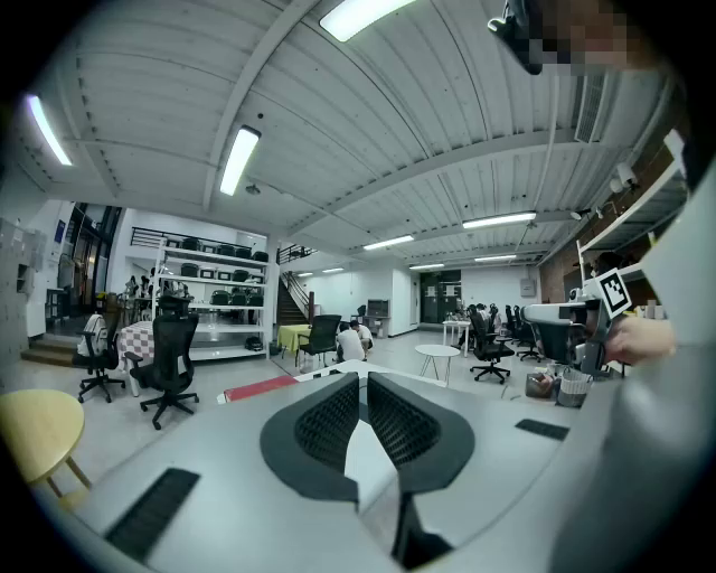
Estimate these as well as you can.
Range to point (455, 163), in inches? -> Roughly 59.5 inches.
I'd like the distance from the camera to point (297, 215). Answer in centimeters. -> Roughly 318.2 centimeters.
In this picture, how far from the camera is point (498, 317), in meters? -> Roughly 3.935 meters.
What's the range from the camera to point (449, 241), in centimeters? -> Roughly 433.4 centimeters.
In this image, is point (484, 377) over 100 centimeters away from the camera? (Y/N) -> Y.
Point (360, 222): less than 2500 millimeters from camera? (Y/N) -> N.
